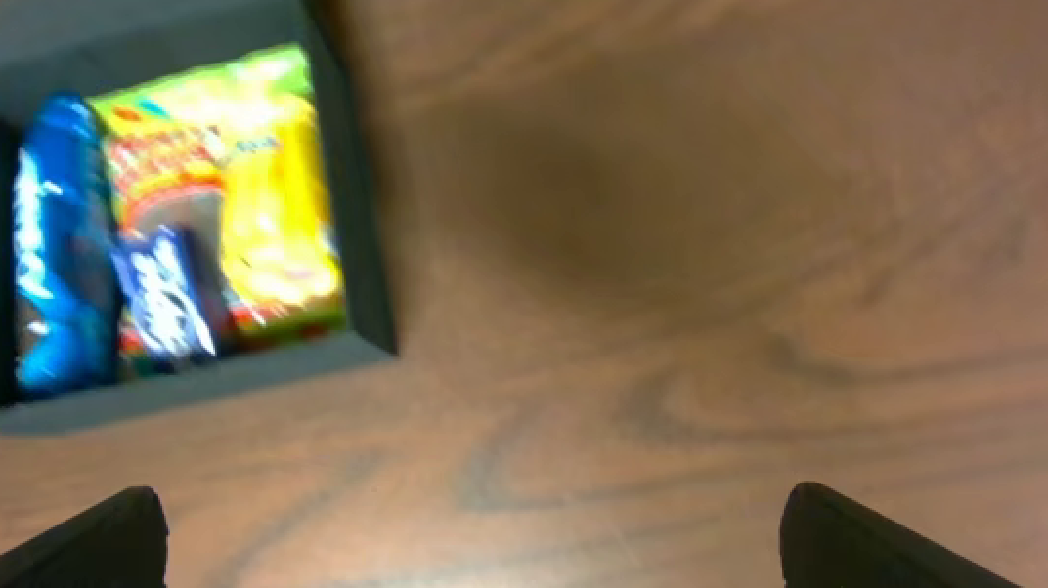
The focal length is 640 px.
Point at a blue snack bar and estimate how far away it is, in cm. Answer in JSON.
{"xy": [151, 260], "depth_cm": 30.6}
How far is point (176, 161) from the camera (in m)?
0.347
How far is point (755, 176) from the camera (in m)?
0.341
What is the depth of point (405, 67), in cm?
37.9
